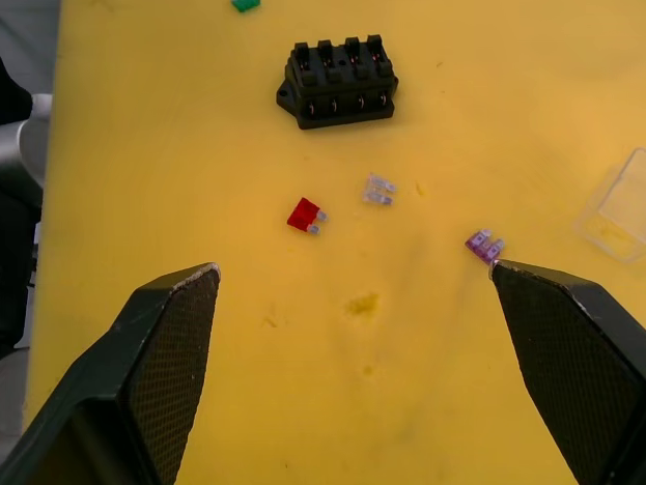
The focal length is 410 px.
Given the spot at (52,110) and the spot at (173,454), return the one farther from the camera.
spot at (52,110)
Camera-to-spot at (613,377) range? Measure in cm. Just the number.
6.3
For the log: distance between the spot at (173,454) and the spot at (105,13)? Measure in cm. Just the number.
32.9
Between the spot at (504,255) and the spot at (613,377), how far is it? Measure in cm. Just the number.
17.8
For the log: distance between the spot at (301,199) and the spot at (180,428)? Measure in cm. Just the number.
16.7
